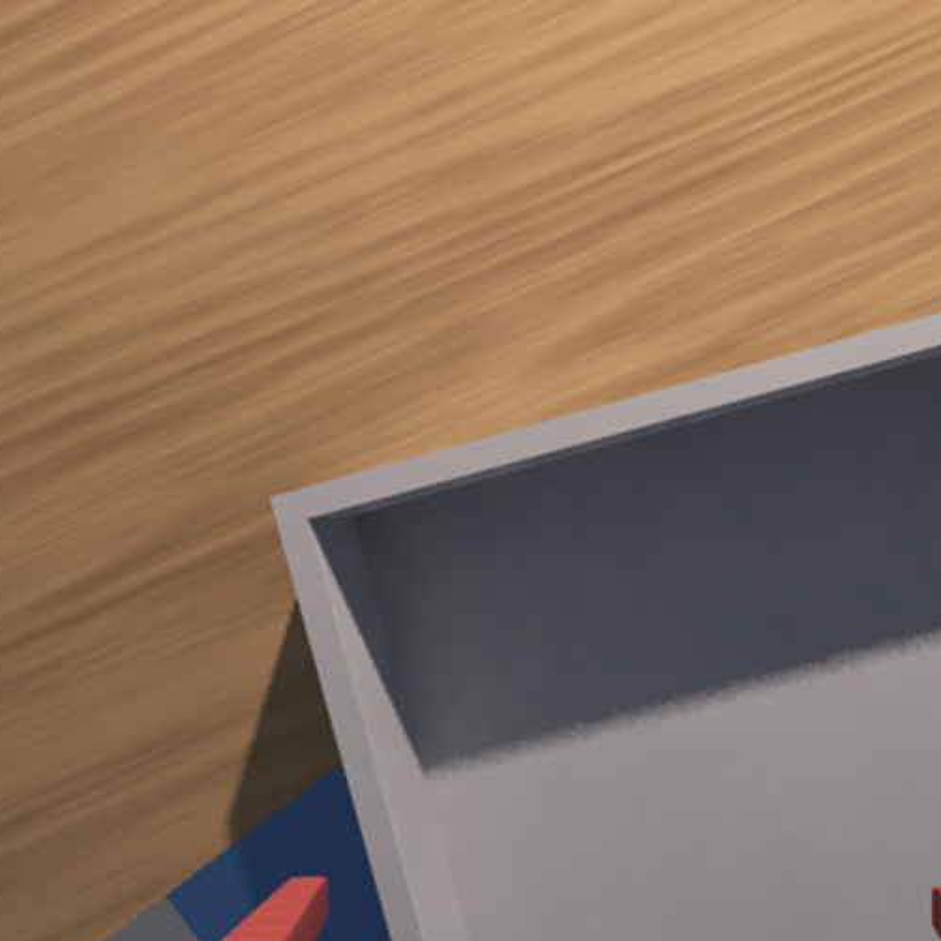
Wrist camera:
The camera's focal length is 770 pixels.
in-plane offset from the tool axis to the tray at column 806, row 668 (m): 0.067 right, then 0.004 up
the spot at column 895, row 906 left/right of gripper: right
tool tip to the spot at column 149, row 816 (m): 0.202
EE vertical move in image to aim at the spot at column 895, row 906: down
